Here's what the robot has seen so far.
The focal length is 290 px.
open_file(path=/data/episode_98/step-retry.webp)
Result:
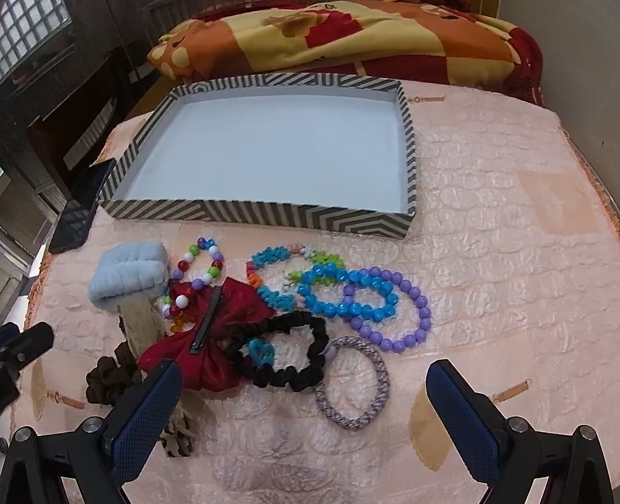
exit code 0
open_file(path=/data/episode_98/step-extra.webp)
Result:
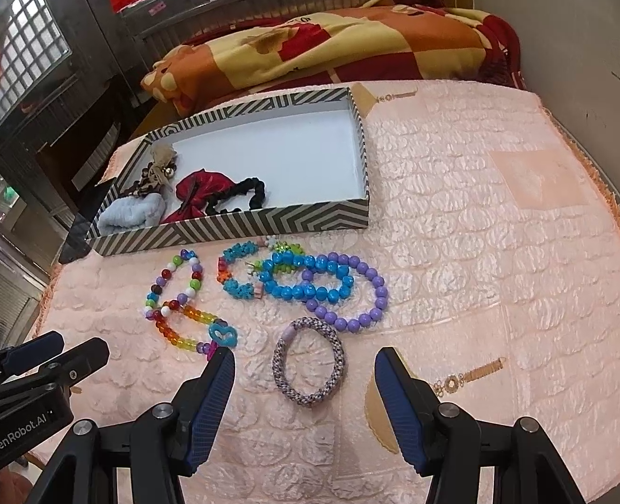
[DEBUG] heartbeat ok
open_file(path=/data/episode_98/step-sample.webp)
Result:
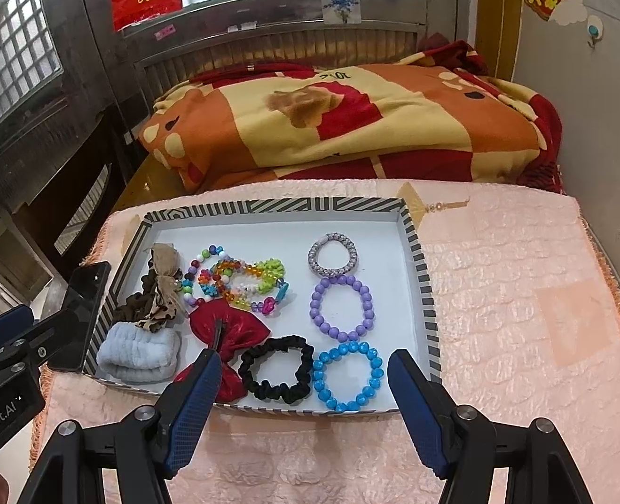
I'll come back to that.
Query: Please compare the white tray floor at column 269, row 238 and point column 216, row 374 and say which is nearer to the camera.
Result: point column 216, row 374
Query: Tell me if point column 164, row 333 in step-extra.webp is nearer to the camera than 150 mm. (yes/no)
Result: no
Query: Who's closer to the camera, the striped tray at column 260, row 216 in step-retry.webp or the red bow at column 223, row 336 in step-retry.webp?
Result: the red bow
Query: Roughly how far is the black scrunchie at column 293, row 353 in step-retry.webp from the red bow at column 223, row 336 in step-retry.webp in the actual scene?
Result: 51 mm
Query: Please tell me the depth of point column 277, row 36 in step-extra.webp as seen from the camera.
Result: 368 mm
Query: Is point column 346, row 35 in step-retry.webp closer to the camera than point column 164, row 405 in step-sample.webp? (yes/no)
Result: no
